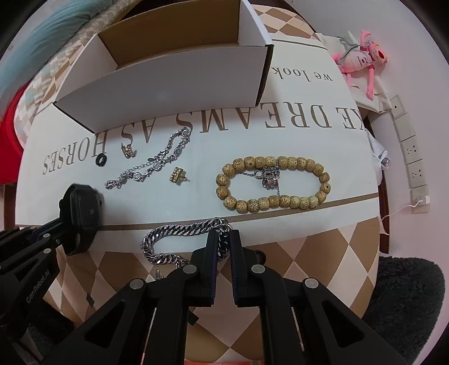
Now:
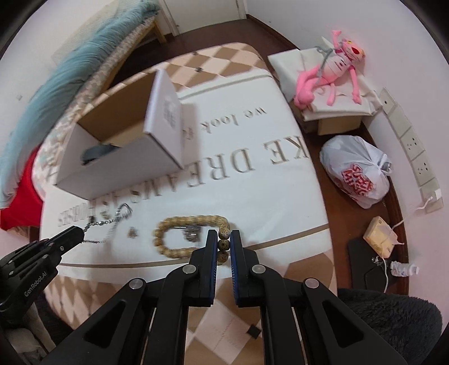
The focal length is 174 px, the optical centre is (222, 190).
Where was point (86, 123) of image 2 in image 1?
[112, 37]
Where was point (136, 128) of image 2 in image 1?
[181, 53]
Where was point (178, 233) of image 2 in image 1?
[256, 179]
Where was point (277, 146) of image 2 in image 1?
[346, 113]
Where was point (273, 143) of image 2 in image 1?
[343, 110]
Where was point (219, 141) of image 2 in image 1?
[295, 90]
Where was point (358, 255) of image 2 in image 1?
hidden
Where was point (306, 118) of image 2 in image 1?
hidden
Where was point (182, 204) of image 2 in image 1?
[261, 145]
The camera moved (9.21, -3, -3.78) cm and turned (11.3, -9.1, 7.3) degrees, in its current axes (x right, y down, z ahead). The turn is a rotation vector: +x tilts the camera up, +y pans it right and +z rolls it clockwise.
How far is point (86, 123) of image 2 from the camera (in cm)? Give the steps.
Match in image 1: (112, 37)
Lens distortion: too large to triangulate
Estimated depth ≈ 20.3 cm
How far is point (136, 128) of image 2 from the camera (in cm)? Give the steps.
Match in image 1: (181, 53)
Lens distortion: too large to triangulate
Estimated depth ≈ 23.2 cm
